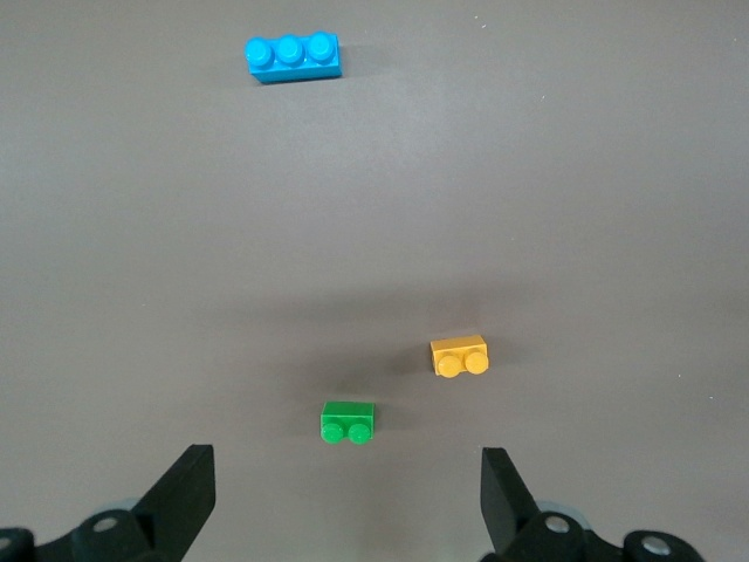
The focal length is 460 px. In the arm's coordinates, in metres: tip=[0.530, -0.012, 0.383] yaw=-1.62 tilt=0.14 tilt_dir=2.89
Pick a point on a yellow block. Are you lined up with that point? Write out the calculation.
Yellow block: pixel (457, 356)
Where the gripper would land: (377, 267)
Offset right in the picture ≈ 0.090 m
Offset up in the picture ≈ -0.099 m
Picture right, in the arm's axes = (cos(yaw), sin(yaw)) = (cos(-1.62), sin(-1.62)) = (-0.049, -0.999)
Picture up, in the arm's axes = (-sin(yaw), cos(yaw)) = (0.999, -0.049)
Move = offset right × picture right + offset up × picture up = 0.090 × (-0.049, -0.999) + (-0.099) × (0.999, -0.049) = (-0.103, -0.085) m
Target = tip + move = (0.530, -0.012) + (-0.103, -0.085) = (0.427, -0.097) m
Distance to move = √((-0.103)² + (-0.085)²) = 0.134 m
Lined up (within 0.02 m)? 0.134 ≥ 0.02, so no
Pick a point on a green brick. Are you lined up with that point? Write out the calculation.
Green brick: pixel (349, 420)
Where the gripper would land: (377, 267)
Offset right in the picture ≈ -0.037 m
Offset up in the picture ≈ -0.180 m
Picture right, in the arm's axes = (cos(yaw), sin(yaw)) = (cos(-1.62), sin(-1.62)) = (-0.049, -0.999)
Picture up, in the arm's axes = (-sin(yaw), cos(yaw)) = (0.999, -0.049)
Move = offset right × picture right + offset up × picture up = -0.037 × (-0.049, -0.999) + (-0.180) × (0.999, -0.049) = (-0.178, 0.046) m
Target = tip + move = (0.530, -0.012) + (-0.178, 0.046) = (0.352, 0.034) m
Distance to move = √((-0.178)² + 0.046²) = 0.184 m
Lined up (within 0.02 m)? 0.184 ≥ 0.02, so no
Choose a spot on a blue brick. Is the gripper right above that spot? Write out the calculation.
Blue brick: pixel (293, 57)
Where the gripper would land: (377, 267)
Offset right in the picture ≈ -0.079 m
Offset up in the picture ≈ 0.223 m
Picture right, in the arm's axes = (cos(yaw), sin(yaw)) = (cos(-1.62), sin(-1.62)) = (-0.049, -0.999)
Picture up, in the arm's axes = (-sin(yaw), cos(yaw)) = (0.999, -0.049)
Move = offset right × picture right + offset up × picture up = -0.079 × (-0.049, -0.999) + 0.223 × (0.999, -0.049) = (0.227, 0.068) m
Target = tip + move = (0.530, -0.012) + (0.227, 0.068) = (0.757, 0.056) m
Distance to move = √(0.227² + 0.068²) = 0.237 m
Lined up (within 0.02 m)? 0.237 ≥ 0.02, so no
